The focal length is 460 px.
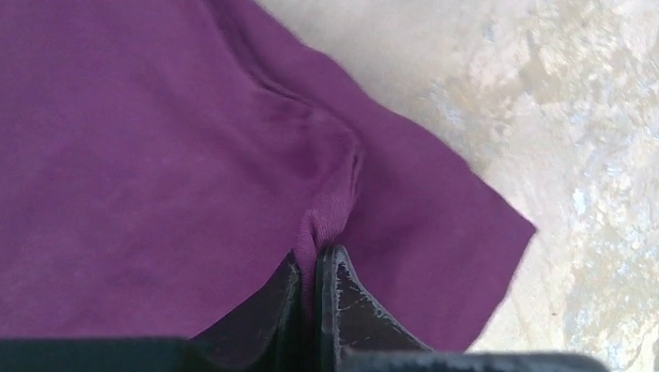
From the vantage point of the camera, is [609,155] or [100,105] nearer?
[100,105]

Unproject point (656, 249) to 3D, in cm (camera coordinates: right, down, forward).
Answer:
(21.1, 4.1, 28.7)

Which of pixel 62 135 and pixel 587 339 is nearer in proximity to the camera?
pixel 62 135

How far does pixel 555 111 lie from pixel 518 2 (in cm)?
7.0

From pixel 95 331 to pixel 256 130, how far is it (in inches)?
3.98

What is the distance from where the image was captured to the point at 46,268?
0.18 m

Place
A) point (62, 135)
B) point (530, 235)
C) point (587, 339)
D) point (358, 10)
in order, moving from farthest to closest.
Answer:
point (587, 339) → point (358, 10) → point (530, 235) → point (62, 135)

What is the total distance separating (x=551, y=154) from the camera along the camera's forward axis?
27.6 cm

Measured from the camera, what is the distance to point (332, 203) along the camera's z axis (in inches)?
6.98

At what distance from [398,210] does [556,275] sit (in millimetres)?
148

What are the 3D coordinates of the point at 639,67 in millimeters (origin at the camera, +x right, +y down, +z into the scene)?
(199, -76, 284)

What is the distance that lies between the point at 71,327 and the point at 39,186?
0.06 metres

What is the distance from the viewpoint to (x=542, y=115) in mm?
275

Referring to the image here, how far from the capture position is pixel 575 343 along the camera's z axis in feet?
0.92

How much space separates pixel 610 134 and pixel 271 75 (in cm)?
22.1

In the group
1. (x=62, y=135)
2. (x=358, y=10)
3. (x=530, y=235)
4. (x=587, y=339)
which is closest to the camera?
(x=62, y=135)

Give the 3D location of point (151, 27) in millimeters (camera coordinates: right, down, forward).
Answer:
(-71, -63, 183)

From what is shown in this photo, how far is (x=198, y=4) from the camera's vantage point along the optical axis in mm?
181

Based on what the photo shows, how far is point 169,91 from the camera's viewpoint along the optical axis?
7.29 inches

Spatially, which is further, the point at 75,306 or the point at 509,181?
the point at 509,181

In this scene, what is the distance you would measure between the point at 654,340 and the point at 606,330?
0.04m

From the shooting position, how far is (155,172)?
18.6 cm

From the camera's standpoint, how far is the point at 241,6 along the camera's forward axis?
0.19m
